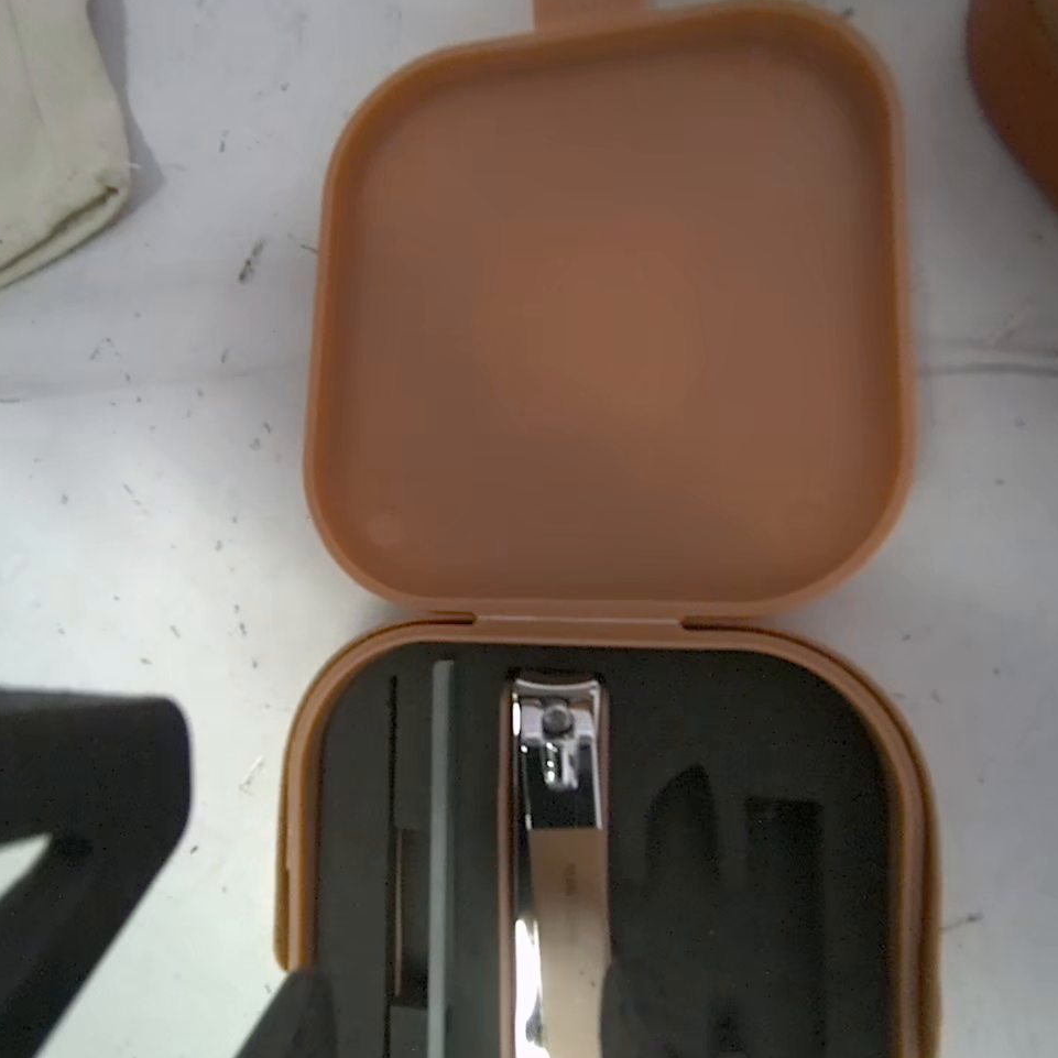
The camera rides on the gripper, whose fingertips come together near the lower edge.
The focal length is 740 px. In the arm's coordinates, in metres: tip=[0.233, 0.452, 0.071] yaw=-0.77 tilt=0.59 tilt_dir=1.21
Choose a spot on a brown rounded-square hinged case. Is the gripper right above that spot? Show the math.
Brown rounded-square hinged case: at (615, 341)
Spot straight below the gripper: (517, 911)
Gap right in the picture ≈ 0.017 m
Gap up in the picture ≈ 0.096 m
Picture right, in the arm's axes = (cos(yaw), sin(yaw)) = (cos(-0.77), sin(-0.77)) = (0.718, -0.696)
Picture up, in the arm's axes = (-sin(yaw), cos(yaw)) = (0.696, 0.718)
Move = gap right × picture right + gap up × picture up = 0.017 × (0.718, -0.696) + 0.096 × (0.696, 0.718) = (0.079, 0.057) m
Target = tip + move = (0.233, 0.452) + (0.079, 0.057) = (0.312, 0.509) m
Distance to move = √(0.079² + 0.057²) = 0.097 m
Lined up (within 0.02 m)? 0.097 ≥ 0.02, so no
